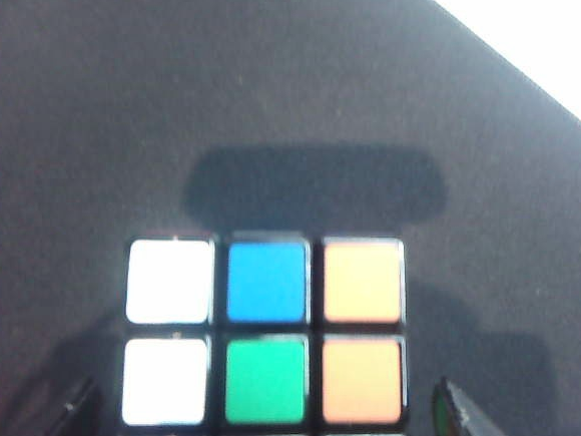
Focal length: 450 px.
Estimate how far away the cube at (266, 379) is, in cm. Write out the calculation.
Physical size ≈ 1.6 cm
Edge pixels: (266, 336), (266, 423)
Size in the image = 423 − 336 = 87 px
Depth = focal length × physical size ÷ size in the image = 450 × 1.6 ÷ 87 = 8.3 cm
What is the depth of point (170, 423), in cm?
8.6
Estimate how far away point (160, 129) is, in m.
0.150
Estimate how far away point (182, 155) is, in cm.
15.0
